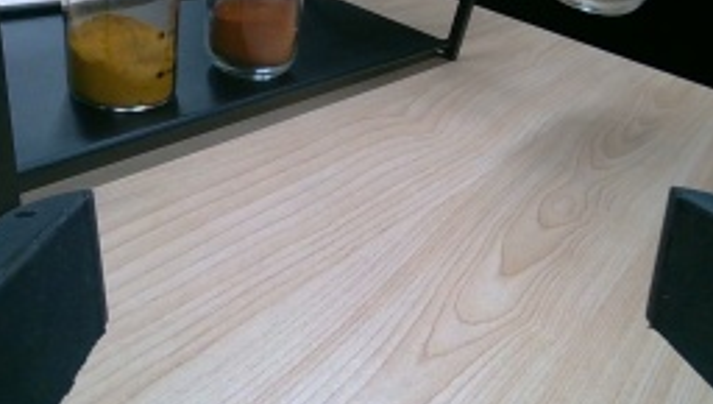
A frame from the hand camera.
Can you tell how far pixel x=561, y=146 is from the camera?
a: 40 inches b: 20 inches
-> b
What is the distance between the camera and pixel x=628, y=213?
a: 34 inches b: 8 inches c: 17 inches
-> c
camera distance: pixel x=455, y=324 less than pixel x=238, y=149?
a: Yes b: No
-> a
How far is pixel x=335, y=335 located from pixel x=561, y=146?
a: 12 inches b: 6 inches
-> a
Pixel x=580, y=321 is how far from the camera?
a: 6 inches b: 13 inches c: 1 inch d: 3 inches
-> b
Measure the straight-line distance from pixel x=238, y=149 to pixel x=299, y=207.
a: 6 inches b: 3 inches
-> b
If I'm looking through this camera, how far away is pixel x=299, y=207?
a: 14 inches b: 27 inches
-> a
